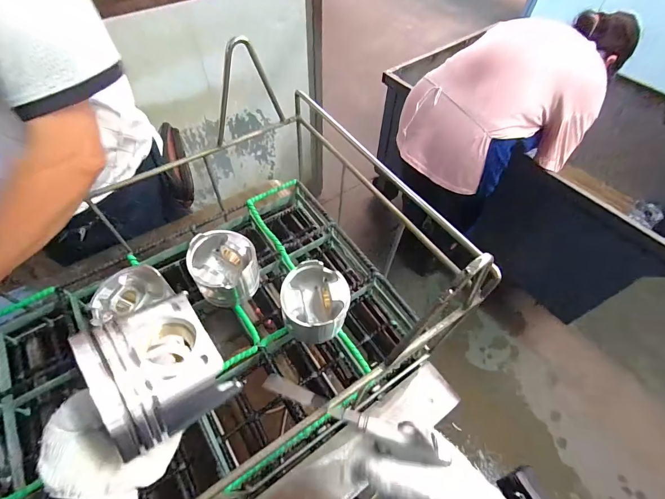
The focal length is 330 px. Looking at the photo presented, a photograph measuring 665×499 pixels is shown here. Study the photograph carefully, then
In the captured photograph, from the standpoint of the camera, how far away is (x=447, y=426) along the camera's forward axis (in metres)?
1.21

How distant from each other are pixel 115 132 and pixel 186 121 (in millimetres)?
590

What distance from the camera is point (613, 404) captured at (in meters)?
1.24

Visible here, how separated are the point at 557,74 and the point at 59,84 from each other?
99.7 centimetres

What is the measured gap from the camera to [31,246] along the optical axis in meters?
0.45

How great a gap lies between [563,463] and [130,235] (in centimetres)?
151.7

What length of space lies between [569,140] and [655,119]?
2.497ft

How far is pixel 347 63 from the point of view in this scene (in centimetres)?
225.0

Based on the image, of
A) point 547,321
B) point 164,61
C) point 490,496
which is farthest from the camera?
point 547,321

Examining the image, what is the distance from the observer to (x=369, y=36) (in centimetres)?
215.0

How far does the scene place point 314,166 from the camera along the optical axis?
63.99 inches

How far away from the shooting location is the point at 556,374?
131.4cm

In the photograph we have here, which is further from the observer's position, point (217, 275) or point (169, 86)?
point (169, 86)

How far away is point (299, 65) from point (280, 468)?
3.980ft

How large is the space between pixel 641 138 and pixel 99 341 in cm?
195.9

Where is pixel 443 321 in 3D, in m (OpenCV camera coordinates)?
(0.147, 0.095, 0.439)

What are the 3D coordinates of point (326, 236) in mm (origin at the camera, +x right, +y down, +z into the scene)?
(-14, -29, 773)

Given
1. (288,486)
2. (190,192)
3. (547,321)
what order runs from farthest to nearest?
(547,321), (190,192), (288,486)

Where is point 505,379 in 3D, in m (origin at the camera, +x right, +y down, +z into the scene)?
(0.683, 0.513, 1.315)

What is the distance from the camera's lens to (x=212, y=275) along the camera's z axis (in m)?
0.55

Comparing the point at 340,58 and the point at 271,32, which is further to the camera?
the point at 340,58

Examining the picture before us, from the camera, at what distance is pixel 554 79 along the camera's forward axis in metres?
0.83

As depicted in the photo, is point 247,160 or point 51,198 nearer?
point 51,198
